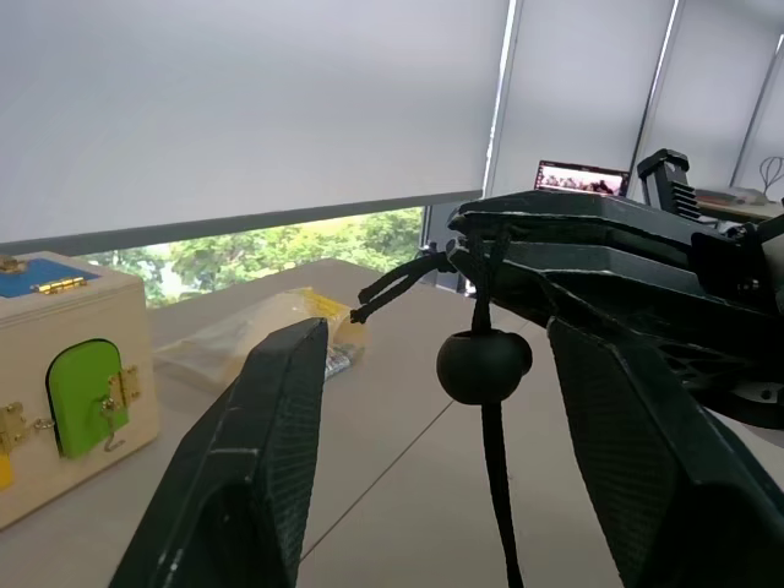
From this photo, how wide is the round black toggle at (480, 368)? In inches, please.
roughly 0.6 inches
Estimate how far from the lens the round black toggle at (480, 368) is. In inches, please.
roughly 4.0 inches
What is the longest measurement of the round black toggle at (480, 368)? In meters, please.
roughly 0.022 meters
